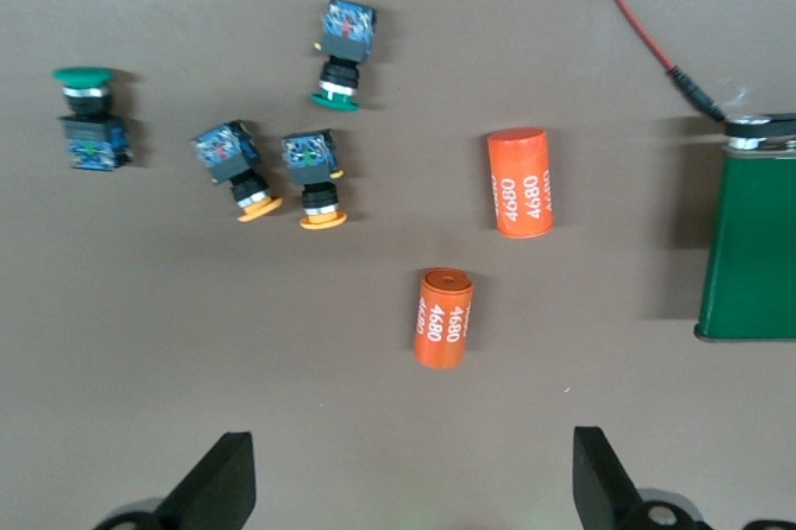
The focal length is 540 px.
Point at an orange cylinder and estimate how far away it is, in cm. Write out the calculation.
Pixel: (520, 151)
Edges: (516, 128), (527, 238)
Apparent span = sqrt((527 - 516)**2 + (238 - 128)**2) = 111 px
Real span ~ 8.7 cm
Depth = focal length * real span / apparent span = 540 * 8.7 / 111 = 42.3 cm
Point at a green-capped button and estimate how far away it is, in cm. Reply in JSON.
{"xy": [76, 77], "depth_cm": 40.9}
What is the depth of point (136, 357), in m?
0.532
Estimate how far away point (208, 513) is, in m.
0.122
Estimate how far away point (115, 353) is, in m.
0.531
